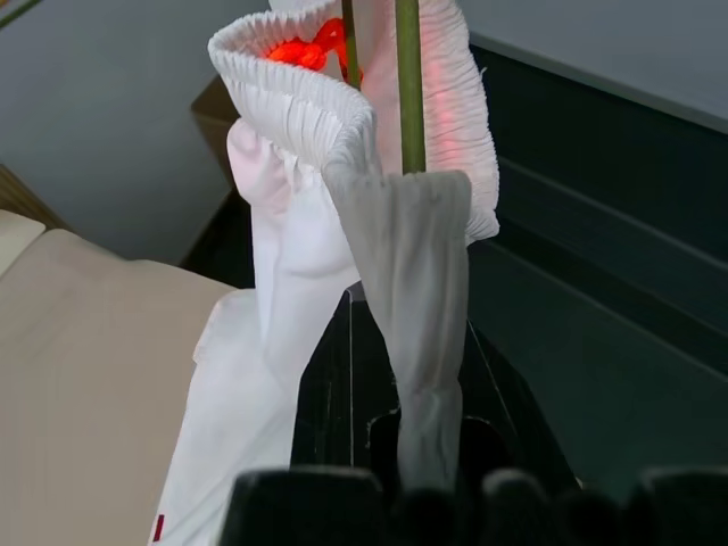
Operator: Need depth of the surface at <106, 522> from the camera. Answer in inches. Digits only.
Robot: 11.4
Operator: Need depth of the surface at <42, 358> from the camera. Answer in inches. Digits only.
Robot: 14.3
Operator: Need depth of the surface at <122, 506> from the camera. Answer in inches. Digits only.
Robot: 11.6
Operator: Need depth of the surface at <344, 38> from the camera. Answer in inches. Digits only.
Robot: 5.3
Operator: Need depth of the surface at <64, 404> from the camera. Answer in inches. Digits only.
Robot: 13.4
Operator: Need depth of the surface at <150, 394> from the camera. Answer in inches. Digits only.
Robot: 13.2
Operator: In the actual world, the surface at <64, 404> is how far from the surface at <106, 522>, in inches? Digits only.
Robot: 3.9
